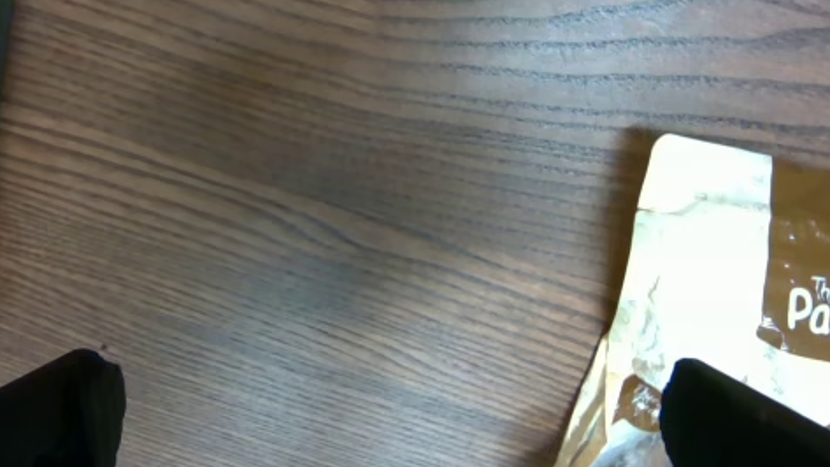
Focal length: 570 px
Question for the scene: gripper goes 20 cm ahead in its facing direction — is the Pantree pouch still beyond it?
No
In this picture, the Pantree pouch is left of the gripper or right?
right
